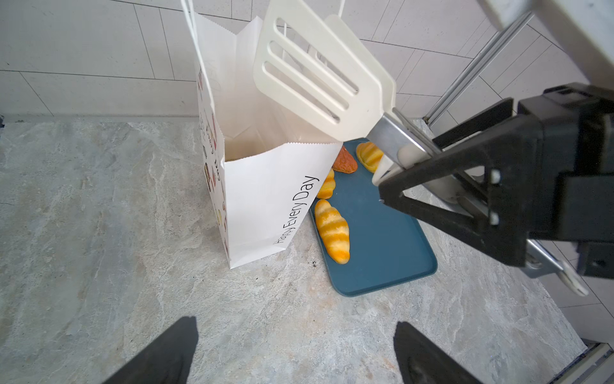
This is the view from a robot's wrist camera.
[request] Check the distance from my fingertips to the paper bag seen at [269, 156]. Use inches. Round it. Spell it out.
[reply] five inches
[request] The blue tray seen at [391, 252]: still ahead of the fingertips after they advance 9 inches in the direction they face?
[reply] yes
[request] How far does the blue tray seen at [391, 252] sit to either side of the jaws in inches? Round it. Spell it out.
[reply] nine inches right
